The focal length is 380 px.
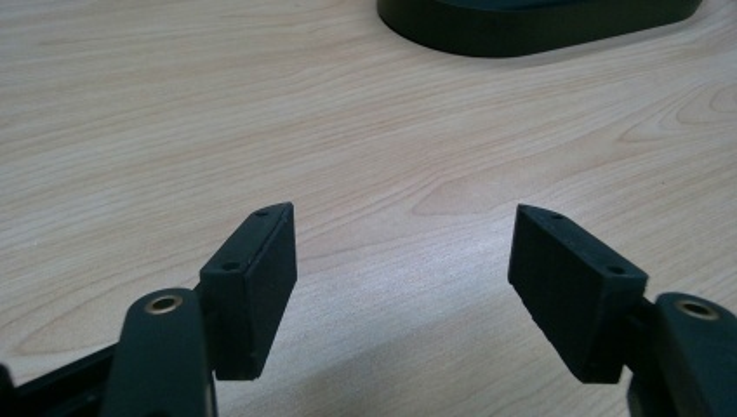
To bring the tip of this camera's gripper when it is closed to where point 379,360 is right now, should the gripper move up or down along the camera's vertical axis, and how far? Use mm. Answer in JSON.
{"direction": "down", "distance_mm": 43}

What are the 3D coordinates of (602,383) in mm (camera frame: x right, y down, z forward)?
(45, 34, 72)

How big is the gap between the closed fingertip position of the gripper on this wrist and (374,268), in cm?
3.9

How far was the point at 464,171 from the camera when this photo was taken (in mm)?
185

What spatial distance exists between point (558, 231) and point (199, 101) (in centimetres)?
20.2

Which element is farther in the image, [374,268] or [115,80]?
[115,80]

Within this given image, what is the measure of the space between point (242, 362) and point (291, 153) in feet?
0.429

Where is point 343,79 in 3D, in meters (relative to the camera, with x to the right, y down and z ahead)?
(-0.016, -0.081, 0.234)

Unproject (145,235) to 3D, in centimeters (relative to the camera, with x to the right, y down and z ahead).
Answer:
(-9.2, 1.1, 15.5)

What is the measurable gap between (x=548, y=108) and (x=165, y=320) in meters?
0.224

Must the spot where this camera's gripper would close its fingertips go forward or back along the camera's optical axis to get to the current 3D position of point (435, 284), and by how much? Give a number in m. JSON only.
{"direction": "forward", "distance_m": 0.031}

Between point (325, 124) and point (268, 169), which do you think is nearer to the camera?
point (268, 169)

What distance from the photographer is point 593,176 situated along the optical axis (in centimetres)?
18.4

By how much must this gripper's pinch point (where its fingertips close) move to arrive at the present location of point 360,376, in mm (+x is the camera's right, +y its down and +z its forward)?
(-12, 47, 9)

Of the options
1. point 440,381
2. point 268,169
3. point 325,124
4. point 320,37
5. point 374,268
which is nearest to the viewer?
point 440,381

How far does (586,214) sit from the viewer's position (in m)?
0.169

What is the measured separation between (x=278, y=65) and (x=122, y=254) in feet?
0.493

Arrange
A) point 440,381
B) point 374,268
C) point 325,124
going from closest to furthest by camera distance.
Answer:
point 440,381, point 374,268, point 325,124

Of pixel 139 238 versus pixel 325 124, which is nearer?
pixel 139 238

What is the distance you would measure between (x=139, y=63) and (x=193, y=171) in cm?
11.5

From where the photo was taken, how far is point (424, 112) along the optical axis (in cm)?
21.5

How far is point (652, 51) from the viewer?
0.880ft

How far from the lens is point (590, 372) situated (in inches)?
2.83

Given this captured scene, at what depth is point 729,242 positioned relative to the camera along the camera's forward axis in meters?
0.161

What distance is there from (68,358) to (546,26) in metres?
0.302

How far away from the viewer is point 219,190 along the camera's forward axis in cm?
17.3

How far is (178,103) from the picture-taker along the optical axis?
0.700 ft
